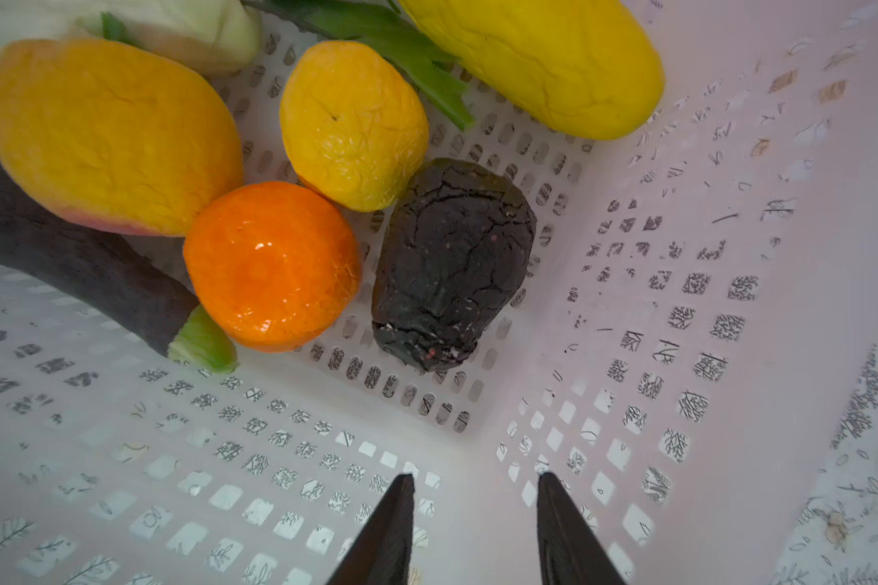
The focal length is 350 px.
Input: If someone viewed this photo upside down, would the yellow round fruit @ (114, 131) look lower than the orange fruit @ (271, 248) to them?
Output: yes
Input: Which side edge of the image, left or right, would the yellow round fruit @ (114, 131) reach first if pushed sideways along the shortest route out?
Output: left
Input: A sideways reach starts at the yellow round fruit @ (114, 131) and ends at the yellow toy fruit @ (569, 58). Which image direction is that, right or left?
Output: right
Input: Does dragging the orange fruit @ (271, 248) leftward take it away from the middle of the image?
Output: yes
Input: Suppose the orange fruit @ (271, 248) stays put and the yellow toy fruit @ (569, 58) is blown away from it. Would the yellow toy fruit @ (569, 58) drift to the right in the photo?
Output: yes
